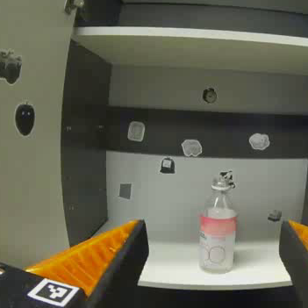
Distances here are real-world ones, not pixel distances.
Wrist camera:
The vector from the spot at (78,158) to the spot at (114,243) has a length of 37.5 centimeters.
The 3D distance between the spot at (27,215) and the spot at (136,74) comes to 45.2 centimeters.
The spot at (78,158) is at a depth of 49.4 centimeters.
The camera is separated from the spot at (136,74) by 63.5 centimeters.
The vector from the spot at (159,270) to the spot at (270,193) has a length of 34.0 centimeters.
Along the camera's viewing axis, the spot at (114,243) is 13.9 centimeters out.
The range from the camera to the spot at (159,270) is 46.0 centimeters.
